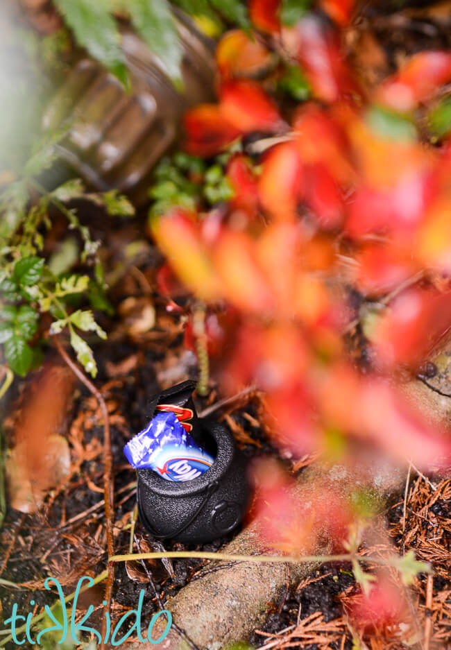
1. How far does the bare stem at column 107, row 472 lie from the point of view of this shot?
330mm
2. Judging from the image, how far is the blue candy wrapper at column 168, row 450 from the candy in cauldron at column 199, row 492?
27mm
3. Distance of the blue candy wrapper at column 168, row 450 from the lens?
273mm
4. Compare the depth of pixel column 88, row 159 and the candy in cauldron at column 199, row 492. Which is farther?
pixel column 88, row 159
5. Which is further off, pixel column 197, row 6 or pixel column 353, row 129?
pixel column 353, row 129
